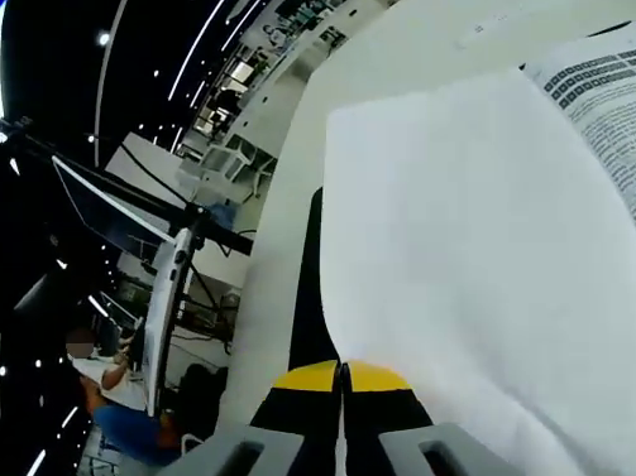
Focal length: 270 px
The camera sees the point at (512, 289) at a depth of 0.112 meters.
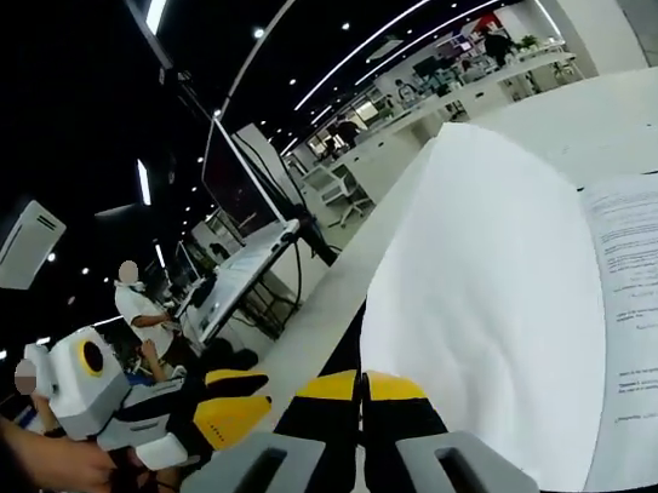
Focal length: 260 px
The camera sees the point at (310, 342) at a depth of 0.367 meters.
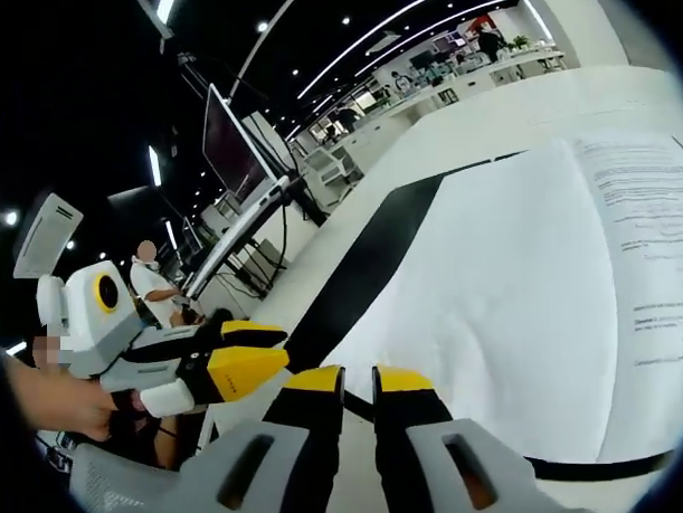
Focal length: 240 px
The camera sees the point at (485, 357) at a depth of 0.101 meters.
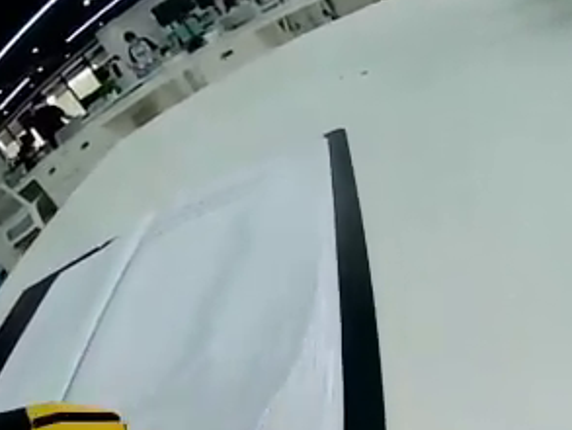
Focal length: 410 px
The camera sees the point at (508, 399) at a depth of 0.116 meters.
